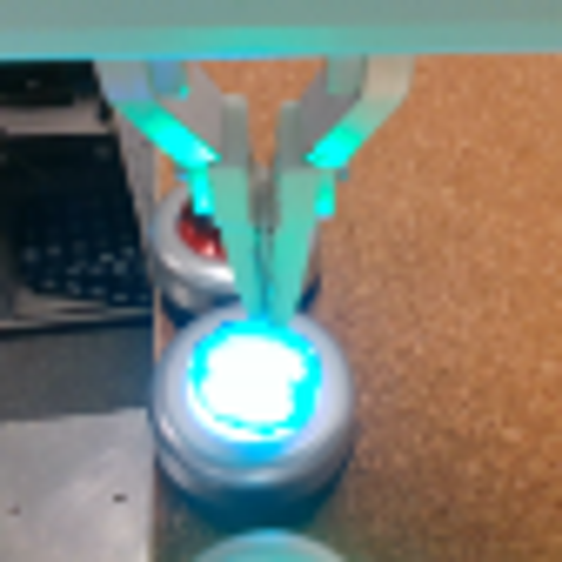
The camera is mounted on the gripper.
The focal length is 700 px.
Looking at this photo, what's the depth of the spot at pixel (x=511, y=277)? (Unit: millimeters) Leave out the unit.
298
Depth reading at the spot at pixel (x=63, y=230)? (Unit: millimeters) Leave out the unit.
1654
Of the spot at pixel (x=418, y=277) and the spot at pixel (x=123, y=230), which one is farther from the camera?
spot at pixel (x=123, y=230)
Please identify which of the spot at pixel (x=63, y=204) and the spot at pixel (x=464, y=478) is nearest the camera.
spot at pixel (x=464, y=478)
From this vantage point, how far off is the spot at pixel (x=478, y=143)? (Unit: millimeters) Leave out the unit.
351
